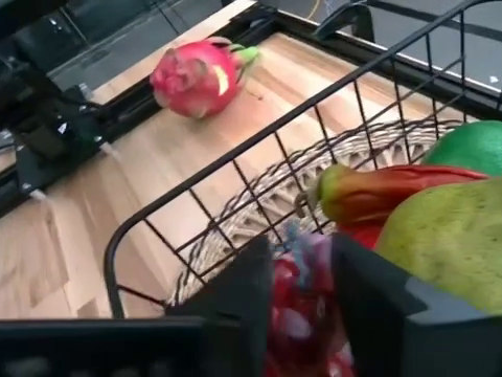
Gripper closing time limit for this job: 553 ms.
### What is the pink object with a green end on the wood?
It is a dragon fruit.

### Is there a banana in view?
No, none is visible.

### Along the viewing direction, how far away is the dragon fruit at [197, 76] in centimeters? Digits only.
37

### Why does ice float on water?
Ice floats because it is less dense than liquid water.

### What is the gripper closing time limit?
553 ms

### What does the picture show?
A dark gripper holds a reddish object over a black wire basket of fruit and vegetables, with a dragon fruit lying on a wooden surface beyond it.

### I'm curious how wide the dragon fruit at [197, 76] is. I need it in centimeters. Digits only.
9

